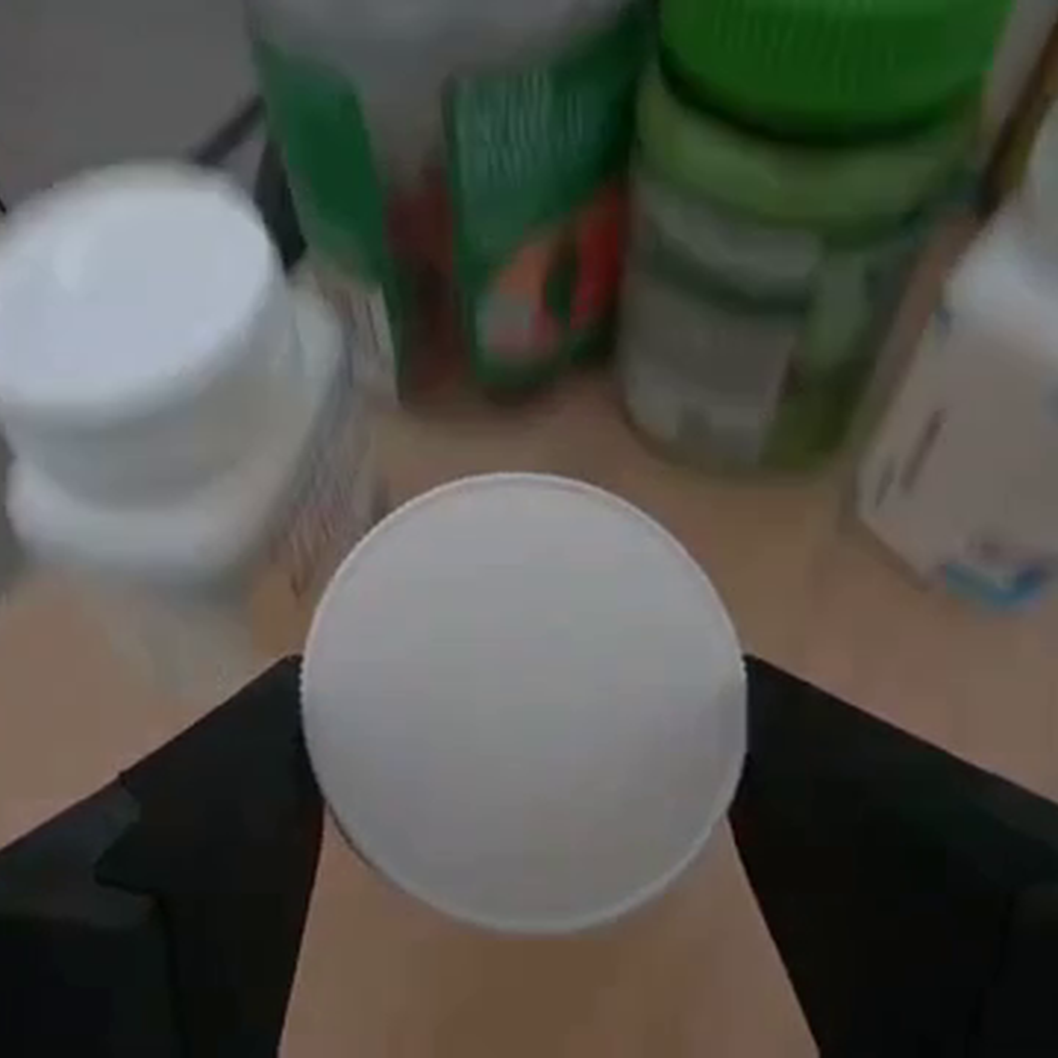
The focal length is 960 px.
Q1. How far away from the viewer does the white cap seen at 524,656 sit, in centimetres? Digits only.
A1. 9.4

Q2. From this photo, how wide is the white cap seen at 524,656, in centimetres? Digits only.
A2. 4.3

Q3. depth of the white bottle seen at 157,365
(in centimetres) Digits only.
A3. 10.7

